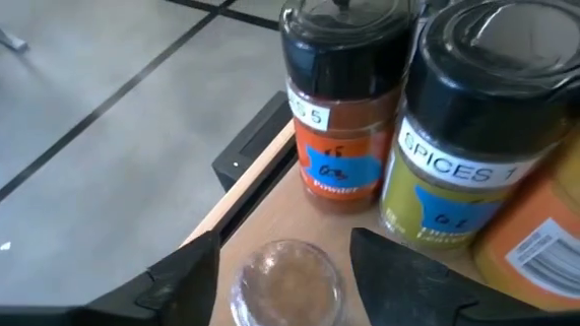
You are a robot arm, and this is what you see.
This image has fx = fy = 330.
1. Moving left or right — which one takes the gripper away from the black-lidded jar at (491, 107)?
left
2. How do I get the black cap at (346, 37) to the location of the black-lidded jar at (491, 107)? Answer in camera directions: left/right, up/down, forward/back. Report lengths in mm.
right by 30, down by 24, back by 16
